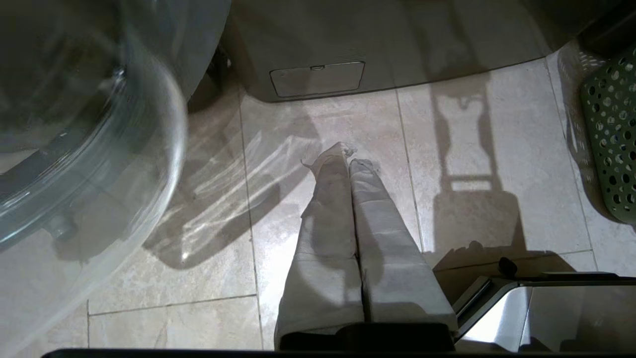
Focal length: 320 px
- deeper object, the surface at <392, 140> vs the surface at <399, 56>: surface at <392, 140>
